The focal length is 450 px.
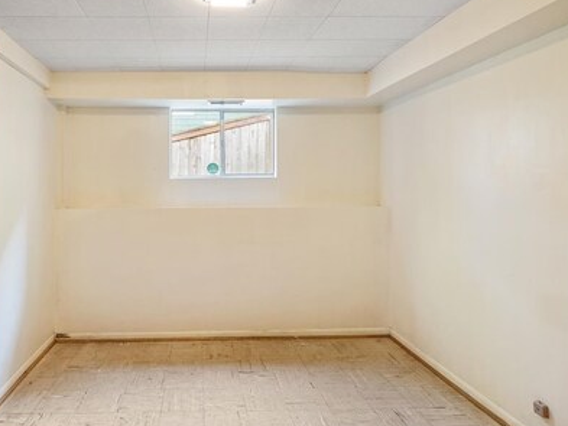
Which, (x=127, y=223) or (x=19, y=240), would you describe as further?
(x=127, y=223)

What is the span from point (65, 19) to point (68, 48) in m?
0.56

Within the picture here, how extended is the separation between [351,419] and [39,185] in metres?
2.88

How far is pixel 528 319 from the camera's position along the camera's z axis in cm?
273

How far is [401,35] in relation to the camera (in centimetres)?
321

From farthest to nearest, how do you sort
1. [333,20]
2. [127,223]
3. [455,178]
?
1. [127,223]
2. [455,178]
3. [333,20]

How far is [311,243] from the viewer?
440 centimetres

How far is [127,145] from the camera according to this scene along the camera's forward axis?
420cm

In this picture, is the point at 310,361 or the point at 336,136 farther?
the point at 336,136

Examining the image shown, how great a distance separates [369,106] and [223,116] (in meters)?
1.43

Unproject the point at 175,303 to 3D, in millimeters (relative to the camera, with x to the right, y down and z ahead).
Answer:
(-1031, 862, 4145)

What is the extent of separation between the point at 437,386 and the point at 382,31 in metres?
2.48

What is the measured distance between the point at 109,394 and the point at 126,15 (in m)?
2.45

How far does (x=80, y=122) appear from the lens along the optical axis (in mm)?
4081

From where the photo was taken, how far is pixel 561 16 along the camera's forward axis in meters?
2.34

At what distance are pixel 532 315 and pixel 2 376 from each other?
324 centimetres

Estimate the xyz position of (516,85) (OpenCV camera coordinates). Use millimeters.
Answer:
(1292, -720, 2806)

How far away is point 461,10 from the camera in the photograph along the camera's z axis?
2770 millimetres

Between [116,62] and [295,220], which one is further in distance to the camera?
[295,220]

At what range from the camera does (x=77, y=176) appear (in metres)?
4.10

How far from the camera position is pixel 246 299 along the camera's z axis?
4.28 meters

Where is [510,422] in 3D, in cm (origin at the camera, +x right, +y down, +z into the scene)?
(128, 121, 282)

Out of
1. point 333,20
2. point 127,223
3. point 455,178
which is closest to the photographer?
point 333,20
